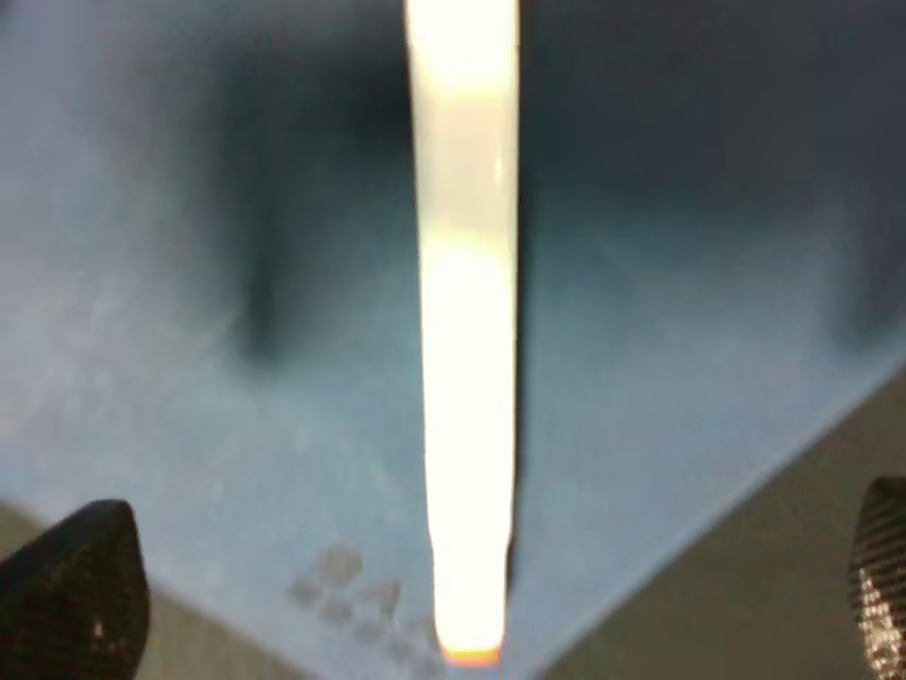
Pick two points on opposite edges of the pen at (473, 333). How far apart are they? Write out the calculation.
Physical span ≈ 1.6 cm
Edges: (421, 333), (517, 333)
Apparent span = 517 - 421 = 96 px
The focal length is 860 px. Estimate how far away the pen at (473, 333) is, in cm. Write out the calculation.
Distance = focal length * physical span / apparent span = 860 * 1.6 / 96 = 14.3 cm
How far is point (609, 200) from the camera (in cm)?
14.7
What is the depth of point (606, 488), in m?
0.17
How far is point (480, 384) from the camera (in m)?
0.15
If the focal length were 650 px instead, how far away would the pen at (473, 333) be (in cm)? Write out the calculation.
Distance = focal length * physical span / apparent span = 650 * 1.6 / 96 = 10.8 cm
